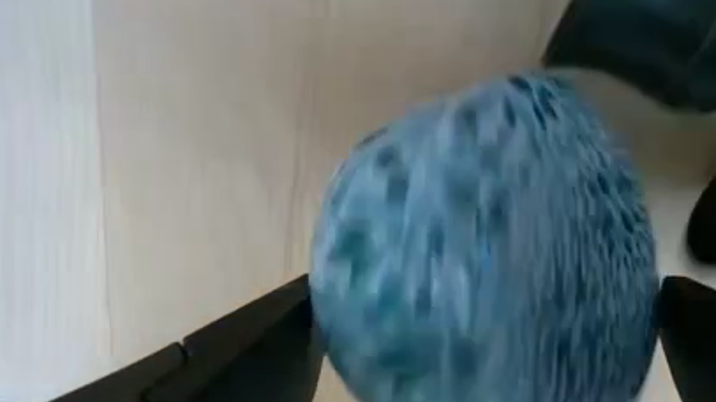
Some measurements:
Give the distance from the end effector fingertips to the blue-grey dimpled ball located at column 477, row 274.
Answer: 3.3 cm.
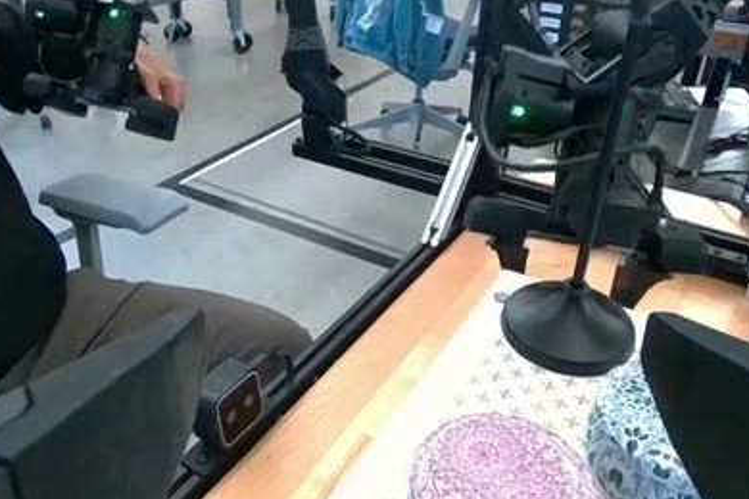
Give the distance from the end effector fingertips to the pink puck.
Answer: 11.3 cm.
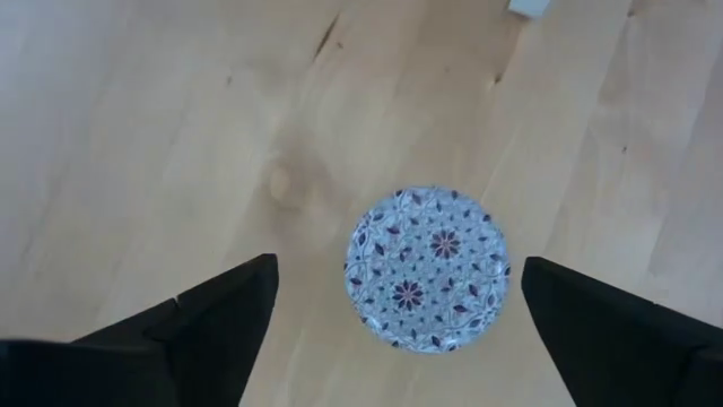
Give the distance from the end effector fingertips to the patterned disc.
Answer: 3.0 cm.
